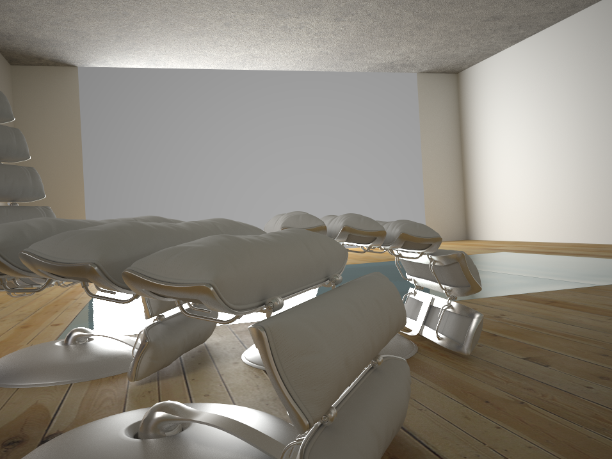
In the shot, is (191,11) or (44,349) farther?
(191,11)

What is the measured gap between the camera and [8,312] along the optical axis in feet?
10.4

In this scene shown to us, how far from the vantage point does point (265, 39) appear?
246 inches

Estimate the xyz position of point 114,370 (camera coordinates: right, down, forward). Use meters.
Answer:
(-0.55, 0.41, 1.65)

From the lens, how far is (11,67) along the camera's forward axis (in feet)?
22.0

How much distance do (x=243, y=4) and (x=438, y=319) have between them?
14.2 feet

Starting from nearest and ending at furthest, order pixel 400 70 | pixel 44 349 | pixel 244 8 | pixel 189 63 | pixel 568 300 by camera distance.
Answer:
pixel 44 349, pixel 568 300, pixel 244 8, pixel 189 63, pixel 400 70

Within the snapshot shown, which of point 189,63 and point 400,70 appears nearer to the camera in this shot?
point 189,63

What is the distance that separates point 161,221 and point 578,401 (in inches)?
37.0

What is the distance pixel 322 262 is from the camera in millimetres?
1007

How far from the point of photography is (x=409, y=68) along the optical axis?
7.86 metres

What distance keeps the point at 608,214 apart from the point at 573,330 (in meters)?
4.45

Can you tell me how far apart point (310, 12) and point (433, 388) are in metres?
4.87

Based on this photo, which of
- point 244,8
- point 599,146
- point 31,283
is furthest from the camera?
point 599,146

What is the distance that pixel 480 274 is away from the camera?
3.64 metres

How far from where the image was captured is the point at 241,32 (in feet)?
19.7

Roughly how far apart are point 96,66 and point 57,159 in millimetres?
1242

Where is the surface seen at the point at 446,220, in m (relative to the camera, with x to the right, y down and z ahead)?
(2.04, -0.13, 8.23)

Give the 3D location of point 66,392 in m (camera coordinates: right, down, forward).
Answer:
(-0.62, 0.42, 1.49)

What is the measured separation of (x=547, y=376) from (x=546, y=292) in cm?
148

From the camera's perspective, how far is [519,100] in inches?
273

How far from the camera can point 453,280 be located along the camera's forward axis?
163 cm

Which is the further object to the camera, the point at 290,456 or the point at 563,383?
the point at 563,383
